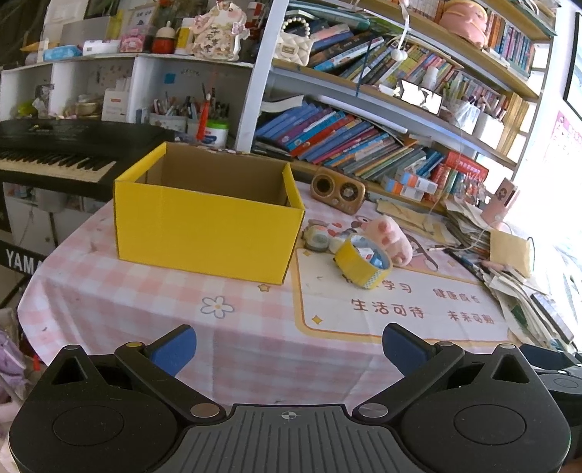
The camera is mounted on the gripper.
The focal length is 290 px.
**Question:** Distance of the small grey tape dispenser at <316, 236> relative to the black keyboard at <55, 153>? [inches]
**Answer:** 29.4

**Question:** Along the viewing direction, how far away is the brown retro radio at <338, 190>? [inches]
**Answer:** 27.5

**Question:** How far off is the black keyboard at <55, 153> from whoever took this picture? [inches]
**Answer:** 22.7

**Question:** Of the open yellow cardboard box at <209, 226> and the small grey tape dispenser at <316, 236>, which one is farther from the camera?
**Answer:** small grey tape dispenser

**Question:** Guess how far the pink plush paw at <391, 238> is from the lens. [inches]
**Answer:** 20.3

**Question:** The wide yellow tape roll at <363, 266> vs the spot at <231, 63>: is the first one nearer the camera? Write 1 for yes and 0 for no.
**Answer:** 1

